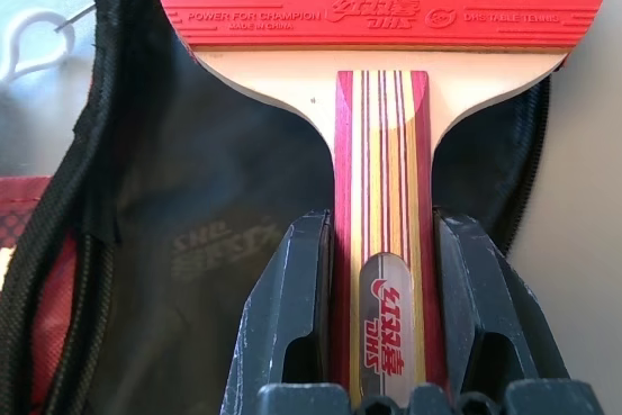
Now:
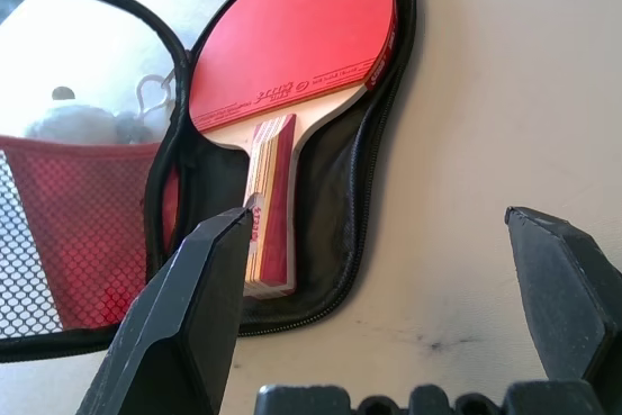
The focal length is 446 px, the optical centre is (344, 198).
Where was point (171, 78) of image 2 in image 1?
[78, 14]
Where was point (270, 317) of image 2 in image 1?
out of view
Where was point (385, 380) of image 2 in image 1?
out of view
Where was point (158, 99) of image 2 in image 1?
[46, 50]
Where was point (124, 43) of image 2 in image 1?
out of view
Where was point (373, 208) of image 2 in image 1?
out of view
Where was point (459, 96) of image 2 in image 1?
[596, 278]
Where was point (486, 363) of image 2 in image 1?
out of view
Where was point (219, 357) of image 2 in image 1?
on the gripper
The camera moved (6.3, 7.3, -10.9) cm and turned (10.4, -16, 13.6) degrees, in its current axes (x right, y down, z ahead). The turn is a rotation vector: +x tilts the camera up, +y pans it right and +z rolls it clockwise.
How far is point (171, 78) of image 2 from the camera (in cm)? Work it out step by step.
Same point in image 1: (78, 14)
Lens distortion: small
Without the rotation = (78, 14) rotated by (-10.4, 16, -13.6) degrees = (212, 161)
Shift in y = 161 - 78 = 83 px
Pixels from centre = 161 - 198 = -37 px
Depth = (focal length * move down - pixels from centre * move ahead) / shift = (446 * 7.3 - (-37) * (-10.9)) / 83 = (3255.8 - 403.3) / 83 = 2852.5 / 83 = 34.4 cm
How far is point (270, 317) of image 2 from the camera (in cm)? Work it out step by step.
Same point in image 1: out of view, so can't triangulate
Estimated depth ~ 19.4 cm
